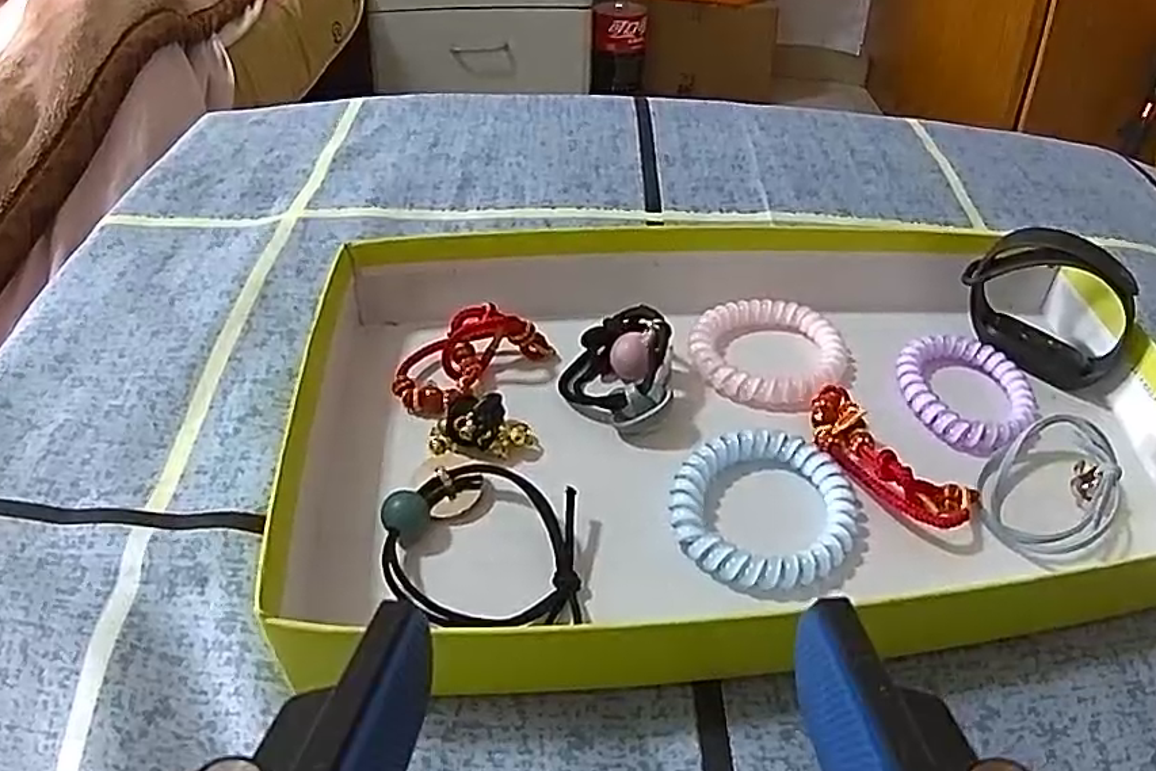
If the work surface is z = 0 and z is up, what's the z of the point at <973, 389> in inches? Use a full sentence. Relative to the work surface, the height of the point at <973, 389> is 0.0 inches.
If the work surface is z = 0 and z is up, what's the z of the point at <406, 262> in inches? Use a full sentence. Relative to the work surface, the height of the point at <406, 262> is 0.9 inches.
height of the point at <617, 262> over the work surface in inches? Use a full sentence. The point at <617, 262> is 0.8 inches above the work surface.
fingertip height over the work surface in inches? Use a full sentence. The fingertips are 2.5 inches off the work surface.
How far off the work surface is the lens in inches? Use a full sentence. The camera is 7.1 inches above the work surface.
